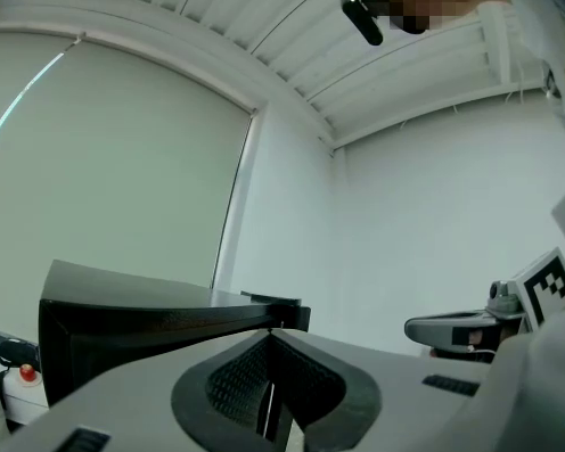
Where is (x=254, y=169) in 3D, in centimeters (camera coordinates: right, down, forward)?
(-17.8, -37.5, 110.3)

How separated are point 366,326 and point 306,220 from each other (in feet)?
3.28

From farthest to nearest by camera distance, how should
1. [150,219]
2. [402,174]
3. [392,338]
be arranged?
[402,174]
[392,338]
[150,219]

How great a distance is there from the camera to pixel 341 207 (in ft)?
5.53

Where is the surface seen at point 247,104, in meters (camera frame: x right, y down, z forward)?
(-0.285, -1.081, 1.358)

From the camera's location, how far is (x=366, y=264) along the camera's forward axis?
1.38 metres

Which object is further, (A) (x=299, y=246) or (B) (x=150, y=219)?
(A) (x=299, y=246)

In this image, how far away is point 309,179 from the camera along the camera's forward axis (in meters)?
1.51

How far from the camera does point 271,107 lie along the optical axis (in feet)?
4.39

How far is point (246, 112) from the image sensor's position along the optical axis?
1.38 metres

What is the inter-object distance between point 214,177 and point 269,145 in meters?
0.47

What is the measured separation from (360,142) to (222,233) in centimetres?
173.9

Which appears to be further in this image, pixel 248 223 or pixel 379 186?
pixel 379 186

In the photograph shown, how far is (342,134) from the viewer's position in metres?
1.77

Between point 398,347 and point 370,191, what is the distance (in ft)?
4.42

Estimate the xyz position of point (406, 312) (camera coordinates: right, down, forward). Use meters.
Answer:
(0.940, 0.617, 1.046)

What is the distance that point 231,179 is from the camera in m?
1.18

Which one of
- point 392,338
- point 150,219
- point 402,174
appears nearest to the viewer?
point 150,219

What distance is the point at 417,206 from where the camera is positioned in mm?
1236

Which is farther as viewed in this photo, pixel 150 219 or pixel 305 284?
pixel 305 284

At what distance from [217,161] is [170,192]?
401 millimetres

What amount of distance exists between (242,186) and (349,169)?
4.044 ft

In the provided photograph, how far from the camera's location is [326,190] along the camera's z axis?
168.7 centimetres
